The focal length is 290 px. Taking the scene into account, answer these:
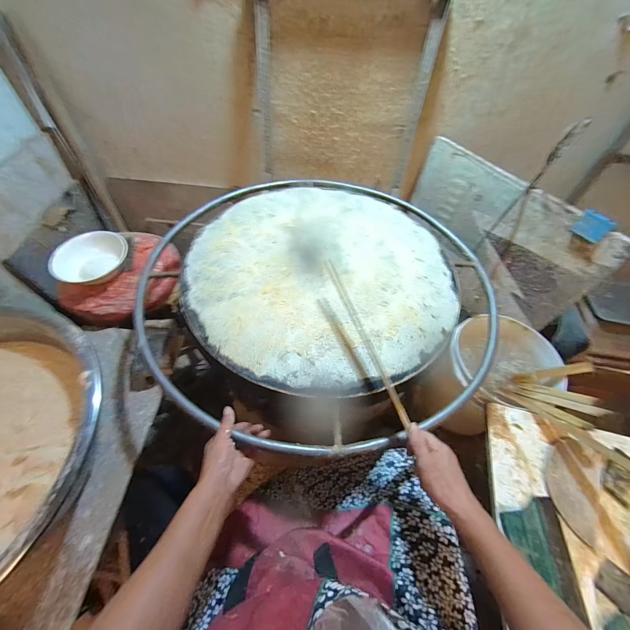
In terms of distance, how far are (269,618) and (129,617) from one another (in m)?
0.18

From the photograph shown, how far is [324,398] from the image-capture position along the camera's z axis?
0.53m

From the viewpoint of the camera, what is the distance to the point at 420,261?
73.1 centimetres

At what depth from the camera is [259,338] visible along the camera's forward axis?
0.58 meters

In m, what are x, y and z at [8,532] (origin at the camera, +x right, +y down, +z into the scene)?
(-0.515, 0.365, 0.493)

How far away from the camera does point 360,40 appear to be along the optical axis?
77.1 centimetres

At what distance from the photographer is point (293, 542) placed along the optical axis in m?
0.51

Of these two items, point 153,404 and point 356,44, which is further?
point 356,44

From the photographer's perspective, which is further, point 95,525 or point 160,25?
point 160,25

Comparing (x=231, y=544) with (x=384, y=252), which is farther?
(x=384, y=252)

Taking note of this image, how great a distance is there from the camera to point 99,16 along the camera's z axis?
77.5cm

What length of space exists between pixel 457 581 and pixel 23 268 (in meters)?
1.31

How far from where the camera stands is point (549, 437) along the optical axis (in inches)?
26.09

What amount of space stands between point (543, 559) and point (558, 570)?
0.03 meters

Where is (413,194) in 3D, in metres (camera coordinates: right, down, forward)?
(0.352, -0.432, 1.050)

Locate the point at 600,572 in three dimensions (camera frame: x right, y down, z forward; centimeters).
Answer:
(52.3, 47.1, 53.8)

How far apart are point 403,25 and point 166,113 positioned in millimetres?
764

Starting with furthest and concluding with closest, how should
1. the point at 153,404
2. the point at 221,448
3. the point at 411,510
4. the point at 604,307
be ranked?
the point at 604,307
the point at 153,404
the point at 411,510
the point at 221,448

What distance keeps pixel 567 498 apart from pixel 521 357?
377 millimetres

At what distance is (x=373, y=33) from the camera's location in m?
0.76

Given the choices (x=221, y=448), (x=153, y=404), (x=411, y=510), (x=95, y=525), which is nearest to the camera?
(x=221, y=448)

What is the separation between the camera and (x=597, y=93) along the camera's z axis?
0.81m

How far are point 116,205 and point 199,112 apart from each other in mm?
486
